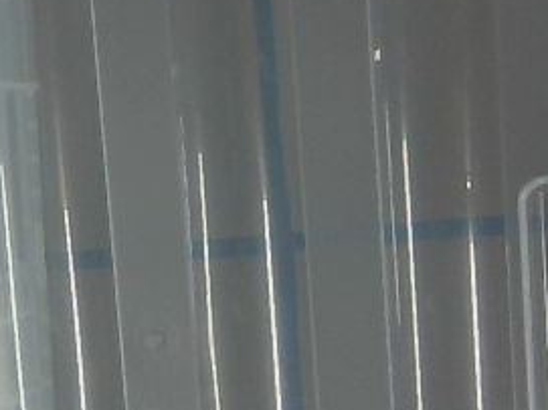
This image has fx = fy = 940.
At what distance from the camera does the point at (460, 81) appear? roughly 47.8cm
So how far away from us is the point at (132, 160) in this picture? roughly 47.2cm
Please give distance of the point at (492, 106) from the point at (199, 47). roughly 14.9cm
distance from camera to the point at (199, 47)? roughly 46.8cm
How long would a straight line from the point at (358, 37) to the point at (132, 160) be? roughly 12.9cm
What is the true 3D distance from the point at (460, 81) to the point at (528, 320)? roughly 12.6cm
i need the depth for the point at (482, 158) roughly 48.2cm
Give the depth of the point at (358, 37) relative to the camera. roughly 47.3cm
